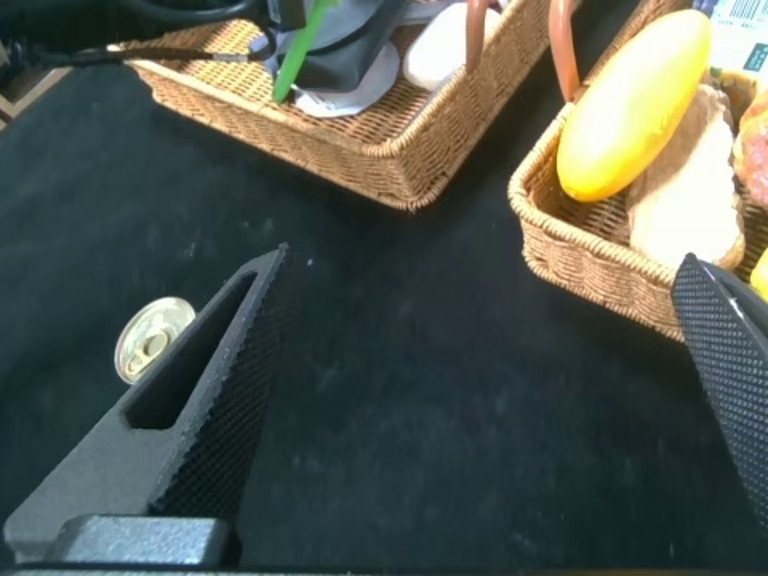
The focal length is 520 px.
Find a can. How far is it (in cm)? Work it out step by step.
Location: (152, 338)
Edges: (116, 367), (182, 300)
Size in the image = √((182 − 116)² + (367 − 300)²) = 94 px
Physical size ≈ 6.4 cm
Distance from the camera = focal length × physical size ÷ size in the image = 520 × 6.4 ÷ 94 = 35.4 cm
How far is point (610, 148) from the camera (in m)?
0.283
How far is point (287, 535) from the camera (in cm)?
31.0
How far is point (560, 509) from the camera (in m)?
0.278
